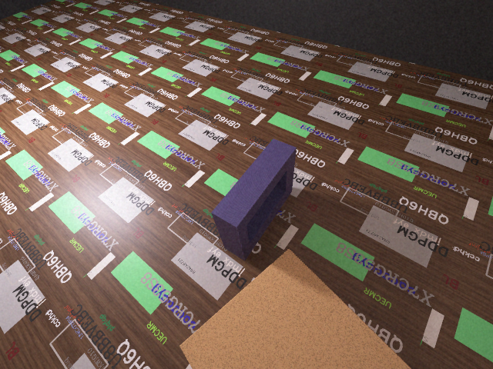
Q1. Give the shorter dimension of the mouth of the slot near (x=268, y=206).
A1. roughly 4.6 cm

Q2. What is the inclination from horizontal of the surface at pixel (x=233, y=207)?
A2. roughly 0 deg

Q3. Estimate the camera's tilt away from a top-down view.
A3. roughly 37 deg

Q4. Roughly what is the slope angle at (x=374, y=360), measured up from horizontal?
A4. roughly 0 deg

